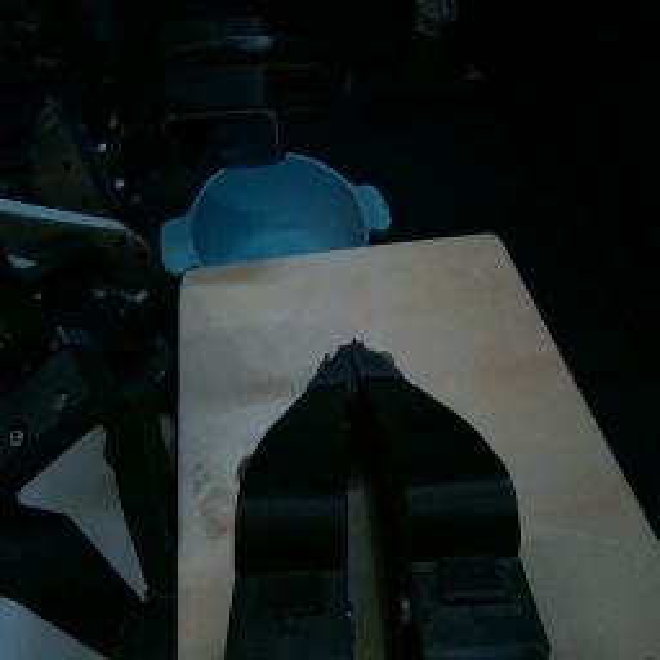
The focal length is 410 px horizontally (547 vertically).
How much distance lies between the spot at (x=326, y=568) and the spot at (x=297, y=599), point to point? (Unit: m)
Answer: 0.006
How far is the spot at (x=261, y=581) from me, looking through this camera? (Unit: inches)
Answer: 2.8
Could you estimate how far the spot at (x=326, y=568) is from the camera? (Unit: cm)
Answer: 7.2
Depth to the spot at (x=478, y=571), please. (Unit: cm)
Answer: 7.1
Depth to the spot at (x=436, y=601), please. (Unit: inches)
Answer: 2.7
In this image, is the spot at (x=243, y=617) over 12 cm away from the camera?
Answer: No.
